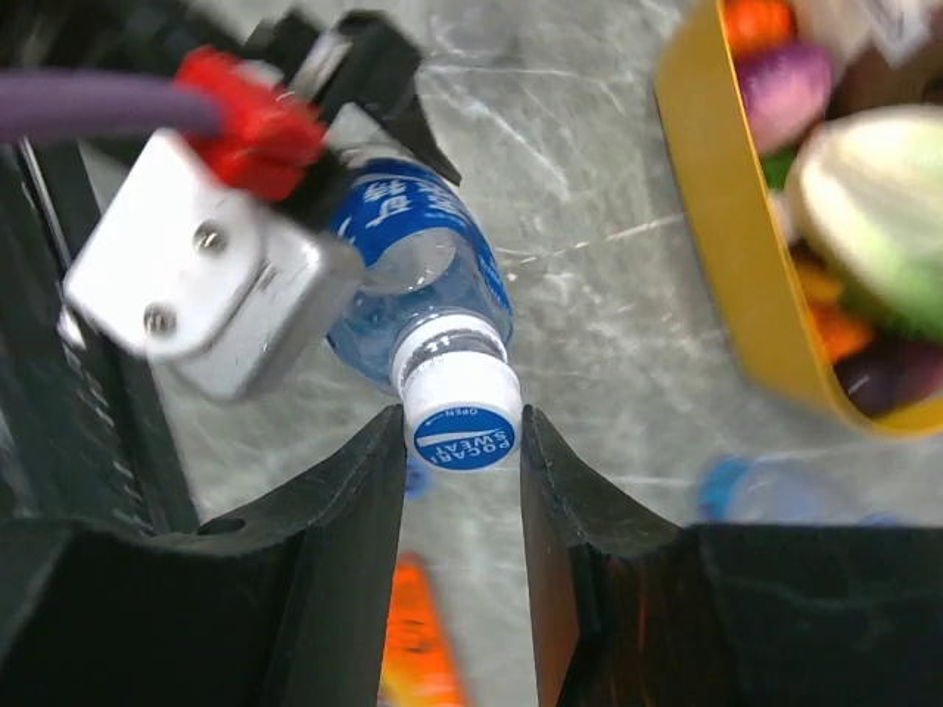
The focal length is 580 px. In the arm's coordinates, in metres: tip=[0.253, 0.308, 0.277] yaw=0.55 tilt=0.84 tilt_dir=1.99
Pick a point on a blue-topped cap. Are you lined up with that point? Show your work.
Blue-topped cap: pixel (463, 419)
Where the gripper would land if lowered straight down: (461, 422)
Gap right in the image ≈ -0.002 m
Gap up in the image ≈ 0.003 m
Image right, in the arm's axes = (cos(yaw), sin(yaw)) = (cos(0.55), sin(0.55)) = (0.853, 0.523)
Image up, in the arm's axes = (-sin(yaw), cos(yaw)) = (-0.523, 0.853)
Move = gap right * image right + gap up * image up = -0.002 * (0.853, 0.523) + 0.003 * (-0.523, 0.853) = (-0.003, 0.002) m
Goal = tip + move = (0.253, 0.308) + (-0.003, 0.002) = (0.250, 0.310) m
Distance to move = sqrt((-0.003)^2 + 0.002^2) = 0.004 m
Lined up (within 0.02 m)? 0.004 < 0.02, so yes
